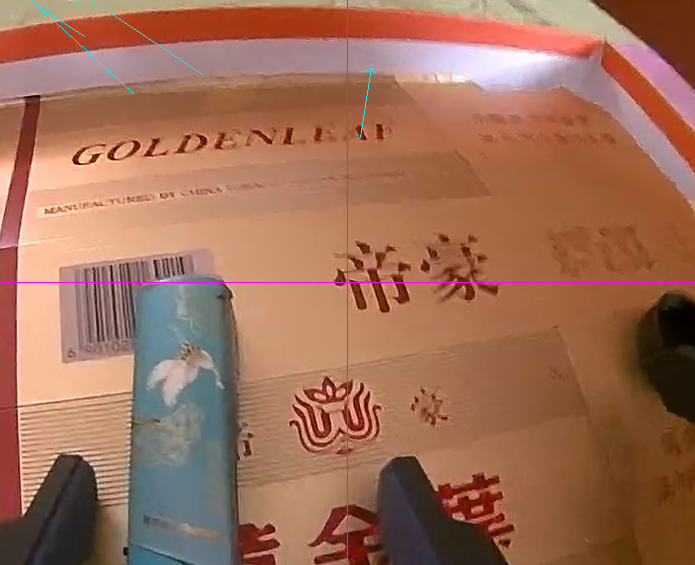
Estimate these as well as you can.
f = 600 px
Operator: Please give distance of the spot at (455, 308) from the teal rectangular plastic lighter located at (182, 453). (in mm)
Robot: It's about 85 mm.
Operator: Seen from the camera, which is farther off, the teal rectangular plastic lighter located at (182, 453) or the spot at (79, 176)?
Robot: The spot at (79, 176) is the farther one.
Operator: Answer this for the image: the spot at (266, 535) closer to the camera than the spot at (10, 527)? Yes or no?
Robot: No
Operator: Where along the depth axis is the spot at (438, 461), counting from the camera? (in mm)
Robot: 136 mm, roughly.
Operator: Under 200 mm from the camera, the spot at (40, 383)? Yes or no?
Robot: Yes
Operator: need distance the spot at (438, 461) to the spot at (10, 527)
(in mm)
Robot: It comes to 95 mm.
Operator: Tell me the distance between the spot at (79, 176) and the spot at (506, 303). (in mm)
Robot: 135 mm or so.
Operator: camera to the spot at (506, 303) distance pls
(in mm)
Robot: I'd say 169 mm.
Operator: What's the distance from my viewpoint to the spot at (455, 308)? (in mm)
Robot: I'd estimate 163 mm.
